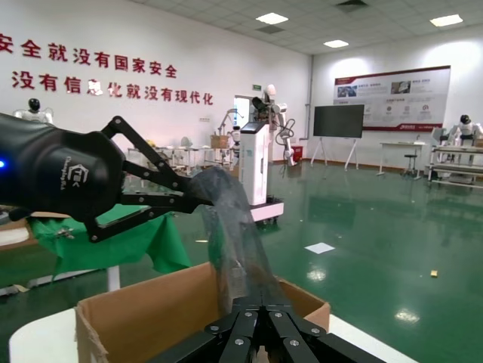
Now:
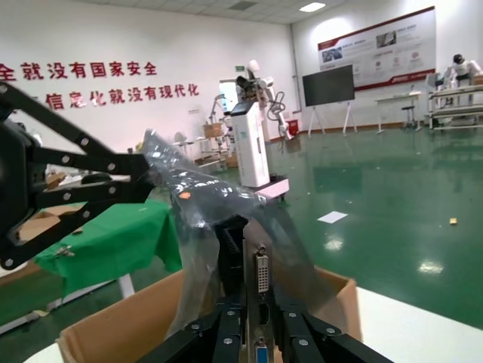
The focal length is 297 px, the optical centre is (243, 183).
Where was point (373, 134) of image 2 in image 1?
[373, 174]
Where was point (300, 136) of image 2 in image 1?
[303, 163]
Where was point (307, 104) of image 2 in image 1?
[315, 134]
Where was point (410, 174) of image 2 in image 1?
[401, 220]
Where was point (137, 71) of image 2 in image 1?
[158, 71]
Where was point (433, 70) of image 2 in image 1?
[440, 125]
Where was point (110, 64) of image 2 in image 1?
[133, 60]
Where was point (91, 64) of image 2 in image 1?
[116, 57]
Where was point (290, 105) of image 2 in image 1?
[299, 132]
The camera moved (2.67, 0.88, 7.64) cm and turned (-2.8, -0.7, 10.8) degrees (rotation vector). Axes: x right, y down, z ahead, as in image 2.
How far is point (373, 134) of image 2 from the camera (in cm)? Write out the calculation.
In image 1: (373, 174)
Lens distortion: small
Without the rotation = (373, 174) rotated by (2.8, 0.7, -10.8) degrees = (373, 135)
Parallax in y = 135 - 134 = 1 px, too small to triangulate
Estimated depth ≈ 603.4 cm
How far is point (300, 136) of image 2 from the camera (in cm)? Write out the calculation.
In image 1: (303, 163)
Lens distortion: small
Without the rotation = (303, 163) rotated by (2.8, 0.7, -10.8) degrees = (301, 137)
Parallax in x = 301 - 300 = 1 px, too small to triangulate
Estimated depth ≈ 717.9 cm
